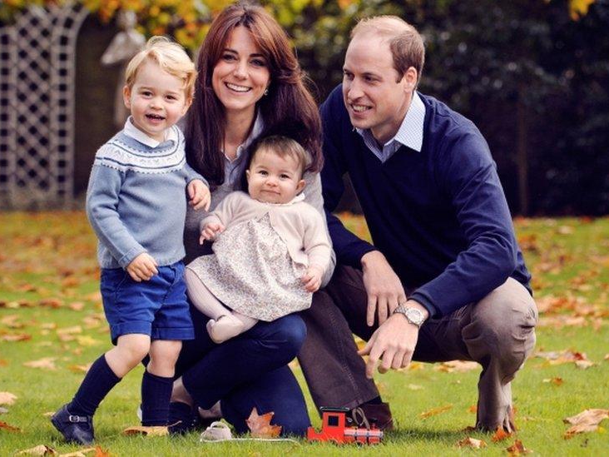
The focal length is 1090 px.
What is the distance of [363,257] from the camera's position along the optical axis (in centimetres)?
421

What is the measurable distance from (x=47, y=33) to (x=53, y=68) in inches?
21.2

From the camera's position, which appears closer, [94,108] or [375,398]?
[375,398]

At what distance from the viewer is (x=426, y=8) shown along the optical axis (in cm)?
1364

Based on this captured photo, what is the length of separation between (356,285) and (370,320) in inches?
12.8

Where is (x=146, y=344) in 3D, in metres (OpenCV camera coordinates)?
(-0.55, 0.41, 3.84)

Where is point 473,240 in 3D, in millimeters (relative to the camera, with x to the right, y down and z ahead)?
(587, 43, 3797)

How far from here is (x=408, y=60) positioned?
408 centimetres

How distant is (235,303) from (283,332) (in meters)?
0.21

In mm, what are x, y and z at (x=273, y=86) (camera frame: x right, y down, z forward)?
(-124, -561, 4335)

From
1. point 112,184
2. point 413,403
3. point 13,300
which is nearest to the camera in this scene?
point 112,184

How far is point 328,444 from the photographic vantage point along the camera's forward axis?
3.84 meters

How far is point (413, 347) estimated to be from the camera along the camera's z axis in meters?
3.64

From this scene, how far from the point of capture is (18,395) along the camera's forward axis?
5.05 meters

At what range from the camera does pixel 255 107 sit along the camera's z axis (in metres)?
4.37

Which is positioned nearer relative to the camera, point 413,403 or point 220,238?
point 220,238

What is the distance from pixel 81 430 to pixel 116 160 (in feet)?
3.21

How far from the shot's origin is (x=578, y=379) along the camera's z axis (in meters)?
5.12

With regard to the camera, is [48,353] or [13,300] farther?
[13,300]

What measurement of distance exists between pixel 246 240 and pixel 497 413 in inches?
43.8

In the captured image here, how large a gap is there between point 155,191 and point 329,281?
882 mm

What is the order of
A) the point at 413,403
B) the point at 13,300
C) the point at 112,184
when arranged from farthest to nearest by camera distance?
the point at 13,300, the point at 413,403, the point at 112,184

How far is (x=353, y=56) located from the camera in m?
4.08
